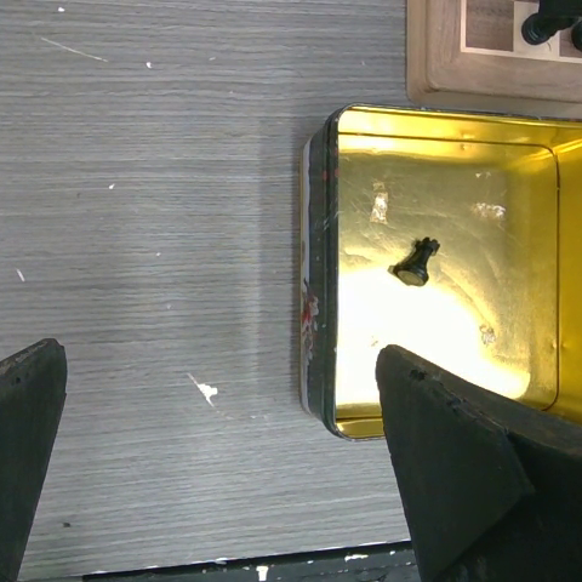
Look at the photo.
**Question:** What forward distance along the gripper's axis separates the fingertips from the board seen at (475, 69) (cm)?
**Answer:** 21.0 centimetres

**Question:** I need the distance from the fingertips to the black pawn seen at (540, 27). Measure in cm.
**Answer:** 29.1 centimetres

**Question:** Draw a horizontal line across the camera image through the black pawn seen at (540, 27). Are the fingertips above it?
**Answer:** no

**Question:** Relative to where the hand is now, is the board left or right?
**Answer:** right

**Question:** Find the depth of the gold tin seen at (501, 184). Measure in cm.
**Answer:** 32.6 centimetres

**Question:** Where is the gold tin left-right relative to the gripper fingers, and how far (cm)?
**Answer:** right by 17.4 centimetres

